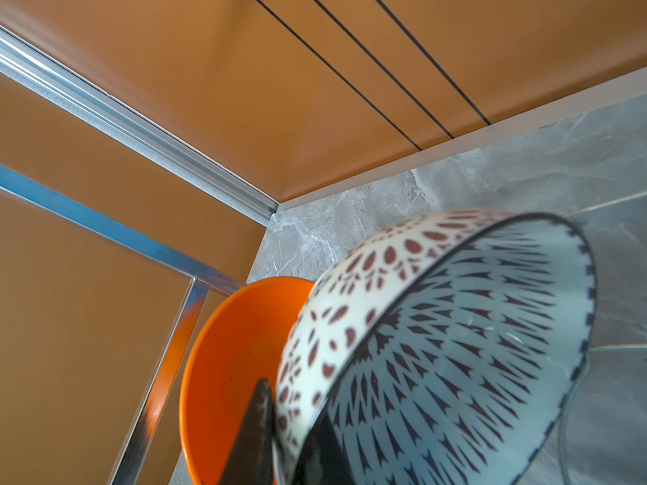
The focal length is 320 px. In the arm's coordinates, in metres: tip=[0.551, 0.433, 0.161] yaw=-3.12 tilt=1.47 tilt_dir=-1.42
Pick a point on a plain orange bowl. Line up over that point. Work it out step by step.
Plain orange bowl: at (230, 370)
Where the gripper would land: (406, 443)
Gap right in the picture ≈ -0.067 m
Gap up in the picture ≈ 0.042 m
Picture right, in the arm's axes = (cos(yaw), sin(yaw)) = (cos(-3.12), sin(-3.12)) = (-1.000, -0.022)
Picture up, in the arm's axes = (-sin(yaw), cos(yaw)) = (0.022, -1.000)
Move = gap right · picture right + gap up · picture up = -0.067 · (-1.000, -0.022) + 0.042 · (0.022, -1.000) = (0.068, -0.041) m
Target = tip + move = (0.551, 0.433) + (0.068, -0.041) = (0.619, 0.392) m
Distance to move = √(0.068² + (-0.041)²) = 0.079 m
Lined up already (within 0.02 m)? 0.079 ≥ 0.02, so no
